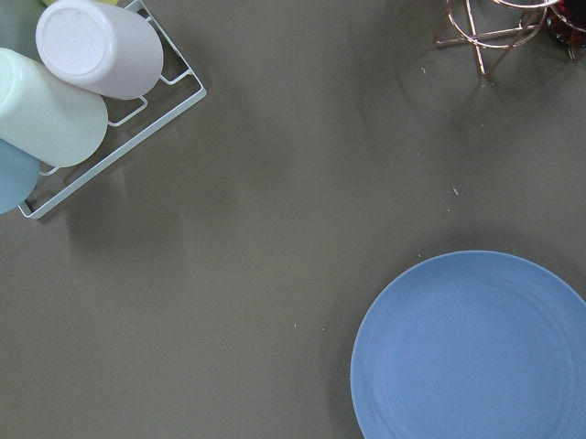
Query: what's the real distance the point at (134,235) to the point at (26,390)
Result: About 18.9 cm.
Query: Point to a plate, then give the depth in centimeters.
Result: (476,351), 39.2 cm
